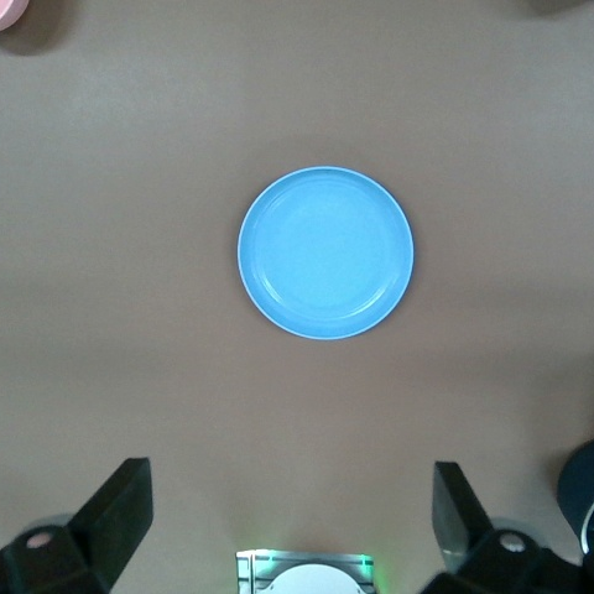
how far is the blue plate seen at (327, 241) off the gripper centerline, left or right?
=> right 13mm
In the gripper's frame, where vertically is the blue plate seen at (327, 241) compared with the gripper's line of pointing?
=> up 80mm
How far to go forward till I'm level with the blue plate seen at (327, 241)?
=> 409mm
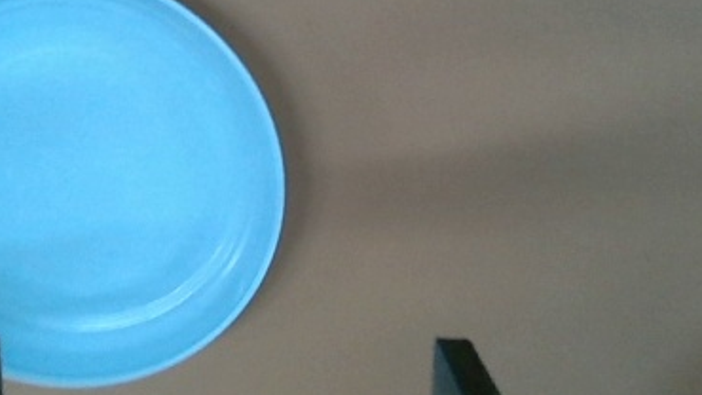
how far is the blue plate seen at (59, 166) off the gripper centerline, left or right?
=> left 88mm
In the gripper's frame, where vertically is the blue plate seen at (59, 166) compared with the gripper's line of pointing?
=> up 2mm
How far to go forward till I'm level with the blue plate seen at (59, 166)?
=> 184mm
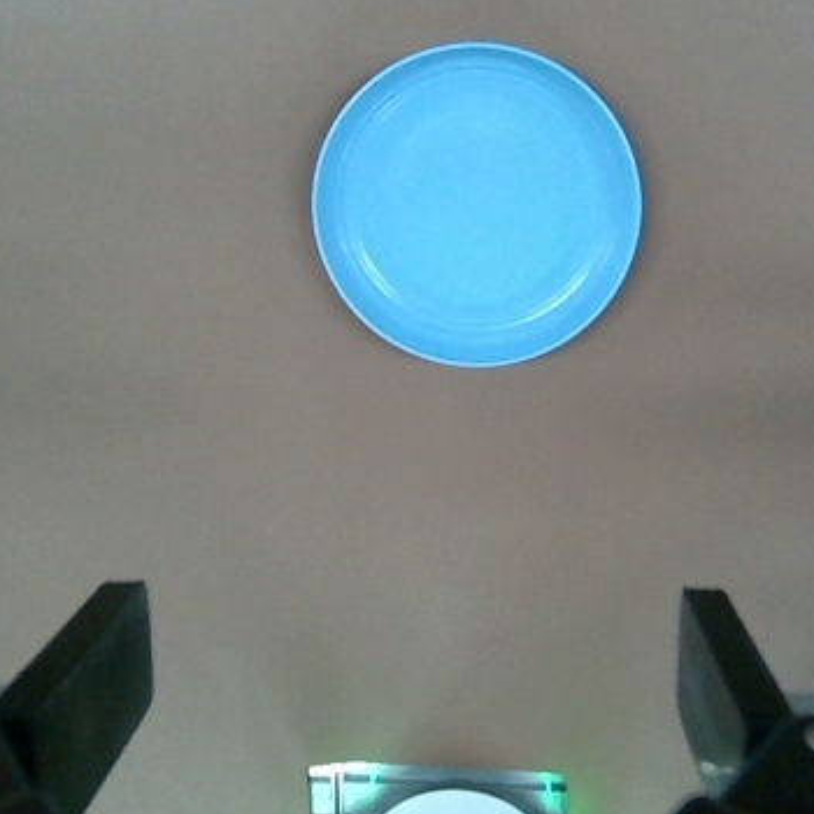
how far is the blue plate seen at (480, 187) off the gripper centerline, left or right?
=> right 13mm
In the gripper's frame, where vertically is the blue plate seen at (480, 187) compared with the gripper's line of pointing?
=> up 72mm
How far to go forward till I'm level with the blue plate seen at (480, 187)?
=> 410mm
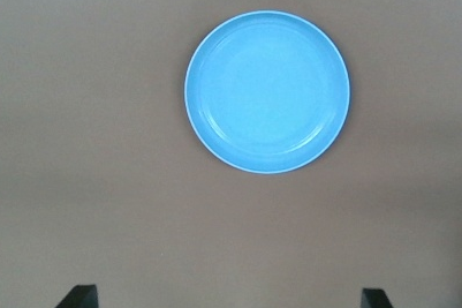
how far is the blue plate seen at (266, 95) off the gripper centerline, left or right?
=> right 19mm
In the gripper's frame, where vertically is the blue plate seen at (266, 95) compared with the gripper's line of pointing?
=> up 65mm
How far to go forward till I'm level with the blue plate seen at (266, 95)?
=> 406mm
